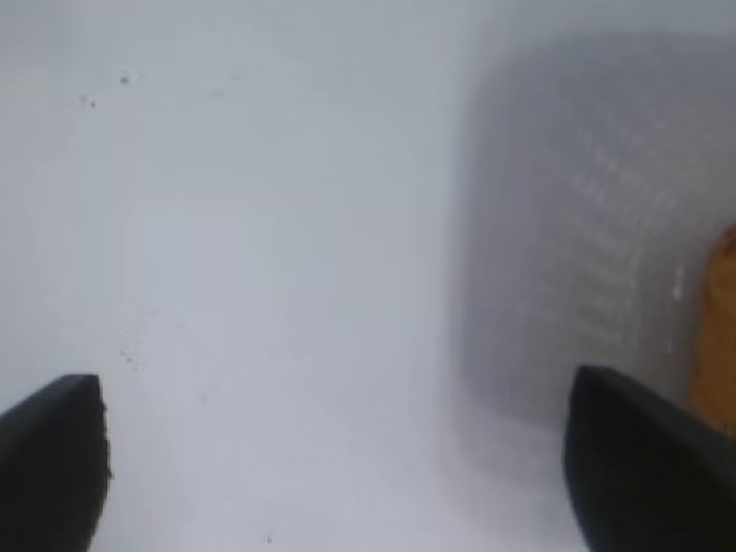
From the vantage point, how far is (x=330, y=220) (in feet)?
0.93

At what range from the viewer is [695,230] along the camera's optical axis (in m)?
0.30

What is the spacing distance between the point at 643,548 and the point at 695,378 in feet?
0.68

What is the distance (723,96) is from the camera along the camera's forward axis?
0.28 metres

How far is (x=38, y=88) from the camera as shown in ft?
0.86

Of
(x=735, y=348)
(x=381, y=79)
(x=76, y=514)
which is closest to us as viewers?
(x=76, y=514)

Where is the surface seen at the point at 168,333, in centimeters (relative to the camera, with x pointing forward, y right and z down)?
(29.0, -7.4, 2.1)

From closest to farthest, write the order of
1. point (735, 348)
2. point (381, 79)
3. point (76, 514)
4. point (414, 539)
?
point (76, 514) → point (735, 348) → point (381, 79) → point (414, 539)

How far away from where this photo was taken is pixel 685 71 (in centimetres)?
28.1

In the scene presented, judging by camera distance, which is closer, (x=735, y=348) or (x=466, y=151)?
(x=735, y=348)

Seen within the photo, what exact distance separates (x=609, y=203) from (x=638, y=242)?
0.76 inches

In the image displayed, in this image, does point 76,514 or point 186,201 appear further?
point 186,201

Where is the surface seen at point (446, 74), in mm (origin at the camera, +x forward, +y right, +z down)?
(274, 28, -71)

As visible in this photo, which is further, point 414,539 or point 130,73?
point 414,539

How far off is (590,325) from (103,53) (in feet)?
0.67

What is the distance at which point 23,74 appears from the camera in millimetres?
262

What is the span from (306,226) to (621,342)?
130 mm

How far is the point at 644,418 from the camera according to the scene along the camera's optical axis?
10.2 centimetres

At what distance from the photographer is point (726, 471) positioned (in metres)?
0.09

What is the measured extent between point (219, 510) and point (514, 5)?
219 mm

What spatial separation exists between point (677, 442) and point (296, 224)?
0.664 feet

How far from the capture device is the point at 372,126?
0.907ft

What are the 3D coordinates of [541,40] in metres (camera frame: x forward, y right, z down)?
(0.274, 0.061, -0.082)
